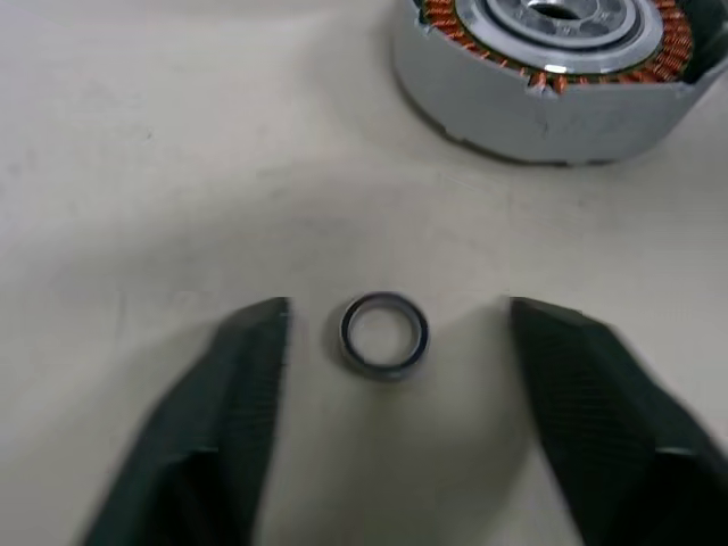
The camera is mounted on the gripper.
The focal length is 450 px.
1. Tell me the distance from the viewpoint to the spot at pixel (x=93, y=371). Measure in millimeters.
roughly 98 mm
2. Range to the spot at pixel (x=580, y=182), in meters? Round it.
roughly 0.13 m
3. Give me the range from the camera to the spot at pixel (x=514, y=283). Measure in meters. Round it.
roughly 0.11 m
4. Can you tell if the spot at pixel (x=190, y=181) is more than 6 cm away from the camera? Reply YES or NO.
YES
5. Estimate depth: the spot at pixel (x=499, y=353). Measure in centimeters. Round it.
roughly 10 cm
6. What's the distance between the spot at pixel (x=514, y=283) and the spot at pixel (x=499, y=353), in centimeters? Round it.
roughly 2 cm
